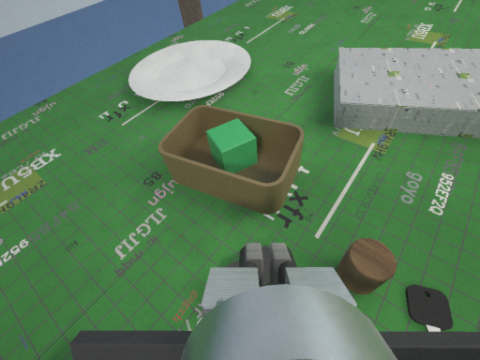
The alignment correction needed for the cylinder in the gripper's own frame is 6.9 centimeters to the right and 1.7 centimeters down.
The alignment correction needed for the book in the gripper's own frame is 17.7 centimeters to the right and 11.7 centimeters up.
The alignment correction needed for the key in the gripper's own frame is 11.8 centimeters to the right and 5.2 centimeters down.
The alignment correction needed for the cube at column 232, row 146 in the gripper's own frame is 2.3 centimeters to the left and 5.6 centimeters up.
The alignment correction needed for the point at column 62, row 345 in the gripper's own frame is 14.5 centimeters to the left and 8.5 centimeters down.
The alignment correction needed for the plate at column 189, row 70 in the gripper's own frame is 10.9 centimeters to the left and 17.5 centimeters up.
